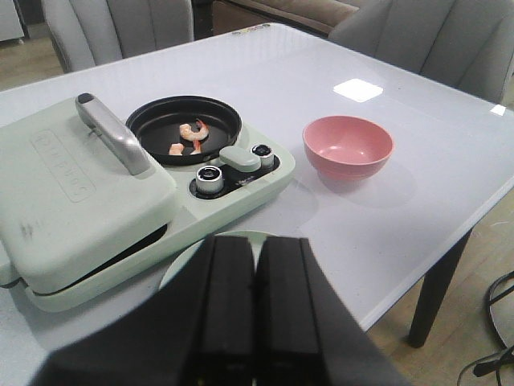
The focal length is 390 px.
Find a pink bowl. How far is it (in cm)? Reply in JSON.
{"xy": [348, 148], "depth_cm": 63.9}
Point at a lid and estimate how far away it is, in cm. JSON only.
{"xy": [75, 208], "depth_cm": 39.4}
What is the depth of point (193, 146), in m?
0.574
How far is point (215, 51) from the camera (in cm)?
101.4
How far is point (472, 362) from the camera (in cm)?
123.6
